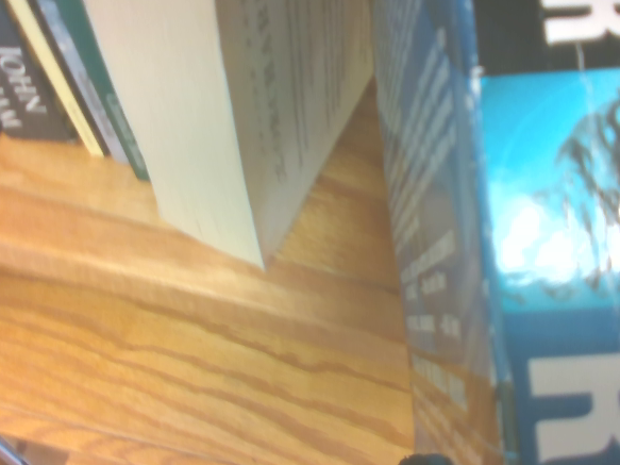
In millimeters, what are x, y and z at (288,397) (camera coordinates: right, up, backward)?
(-18, -138, -545)

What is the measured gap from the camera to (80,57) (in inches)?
7.44

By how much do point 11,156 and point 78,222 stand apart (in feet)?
0.119

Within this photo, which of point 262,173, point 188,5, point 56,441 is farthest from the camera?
point 56,441

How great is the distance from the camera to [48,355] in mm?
534

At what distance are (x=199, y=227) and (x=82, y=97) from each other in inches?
2.17

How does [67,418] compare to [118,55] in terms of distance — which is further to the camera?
[67,418]

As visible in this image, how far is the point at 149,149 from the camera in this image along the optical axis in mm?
188

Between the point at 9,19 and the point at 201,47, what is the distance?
7.4 centimetres

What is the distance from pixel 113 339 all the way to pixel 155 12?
447 mm

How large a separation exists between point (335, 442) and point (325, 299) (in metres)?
0.350

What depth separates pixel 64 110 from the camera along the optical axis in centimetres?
21.5

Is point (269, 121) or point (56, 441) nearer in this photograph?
point (269, 121)

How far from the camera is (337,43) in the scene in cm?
21.7

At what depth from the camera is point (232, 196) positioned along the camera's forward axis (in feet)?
0.618

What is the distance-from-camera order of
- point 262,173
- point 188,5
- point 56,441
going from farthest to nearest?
point 56,441 > point 262,173 > point 188,5

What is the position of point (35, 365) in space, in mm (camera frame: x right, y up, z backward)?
(-222, -107, -528)

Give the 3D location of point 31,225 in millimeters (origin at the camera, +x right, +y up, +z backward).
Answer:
(-91, 2, -213)

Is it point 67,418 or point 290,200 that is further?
point 67,418

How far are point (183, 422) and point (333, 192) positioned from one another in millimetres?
348

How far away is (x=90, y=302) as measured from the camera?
0.559 metres

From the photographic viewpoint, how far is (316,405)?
21.44 inches

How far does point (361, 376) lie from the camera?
562 mm
